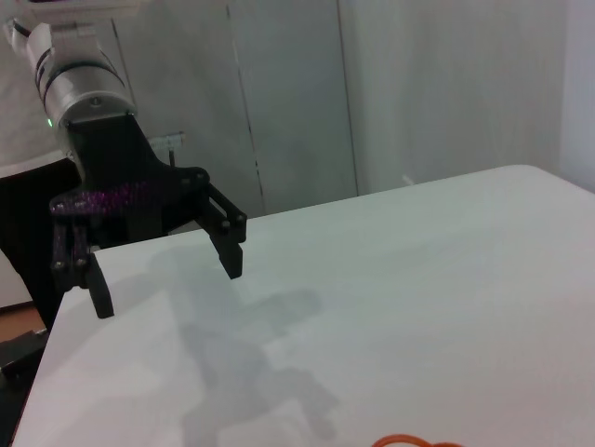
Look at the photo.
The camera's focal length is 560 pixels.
The camera depth at the spot at (x=344, y=292) is 53.0 cm.
From the viewpoint of this photo, the spot at (x=261, y=308) is 52.3 cm away.
Seen from the camera, the spot at (x=570, y=325) lies at a depth of 45.0 cm.
The actual distance between the spot at (x=570, y=325) and the spot at (x=526, y=277) is close to 7.6 cm.
Along the camera's viewing axis, the spot at (x=526, y=277) is 51.9 cm out.
Seen from the camera, of the spot at (x=450, y=55) and the spot at (x=263, y=277) the further one is the spot at (x=450, y=55).
